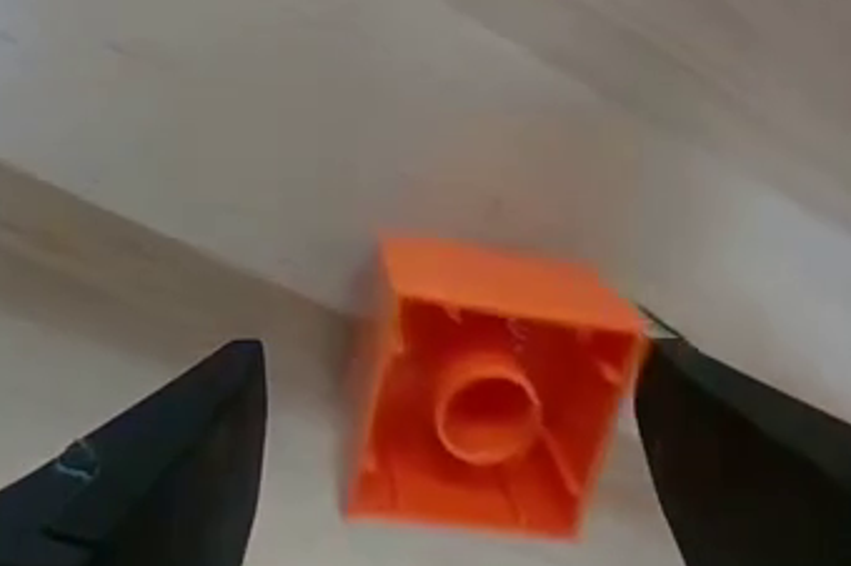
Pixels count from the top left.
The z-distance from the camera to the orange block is 4 in.
